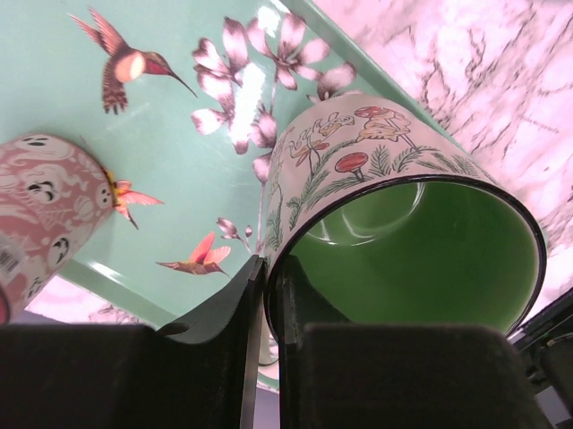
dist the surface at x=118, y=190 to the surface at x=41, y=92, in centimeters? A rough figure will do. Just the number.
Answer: 8
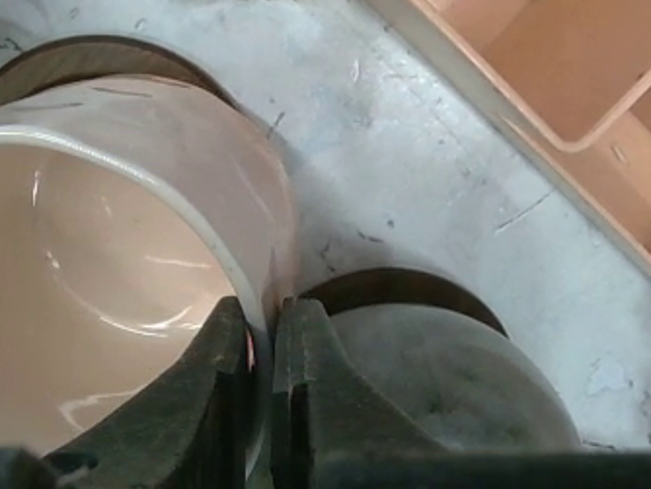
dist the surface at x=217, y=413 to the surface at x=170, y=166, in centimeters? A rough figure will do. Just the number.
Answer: 6
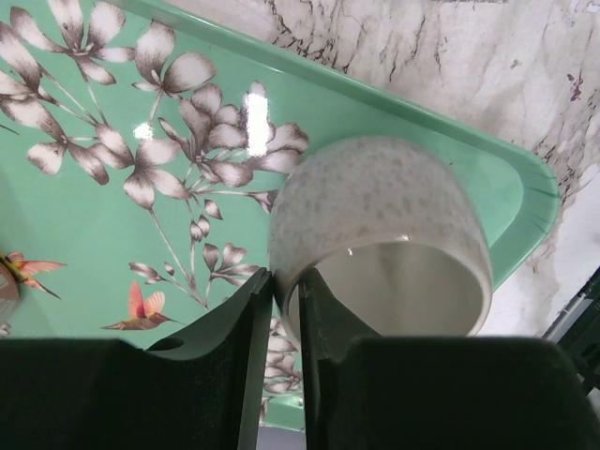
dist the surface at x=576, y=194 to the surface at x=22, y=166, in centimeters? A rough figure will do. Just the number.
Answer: 31
